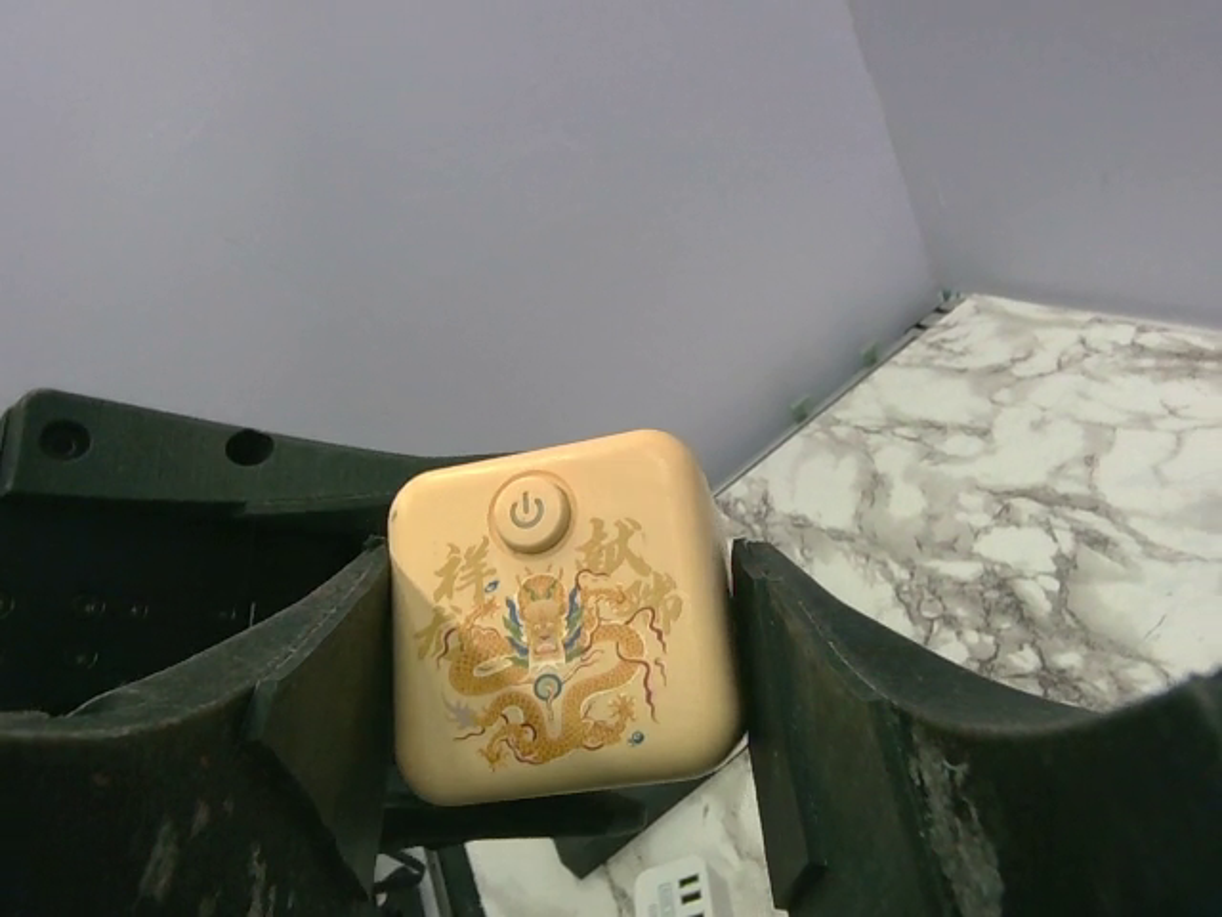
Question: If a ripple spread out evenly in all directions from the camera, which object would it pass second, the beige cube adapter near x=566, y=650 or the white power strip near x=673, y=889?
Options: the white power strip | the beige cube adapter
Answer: the white power strip

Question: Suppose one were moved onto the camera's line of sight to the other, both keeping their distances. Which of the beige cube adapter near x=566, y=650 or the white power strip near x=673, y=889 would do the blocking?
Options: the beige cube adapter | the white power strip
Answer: the beige cube adapter

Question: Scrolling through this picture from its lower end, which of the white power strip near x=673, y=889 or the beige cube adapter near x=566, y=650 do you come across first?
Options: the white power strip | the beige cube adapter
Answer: the white power strip

